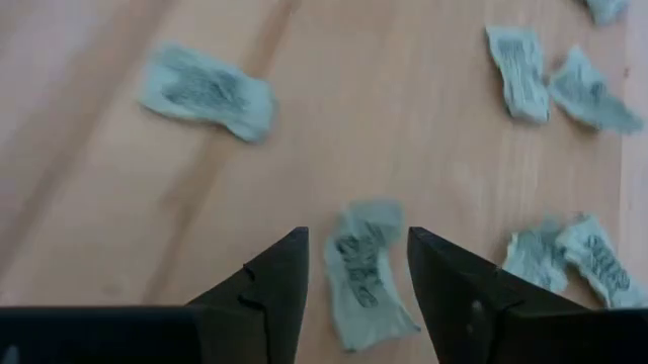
Q: Estimate how far the pale green sachet at (372, 319) sits to the left or right of the gripper tips. In cm, please.
A: 0.7 cm to the right
Q: camera to the pale green sachet at (372, 319) distance pls
A: 12.2 cm
B: 45.7 cm
C: 23.6 cm
A: A: 12.2 cm
Q: Determine the vertical component, in the gripper camera image, of the pale green sachet at (372, 319)'s offset from the gripper's pointing line.
A: 3.4 cm down
B: 3.4 cm up
A: A: 3.4 cm down
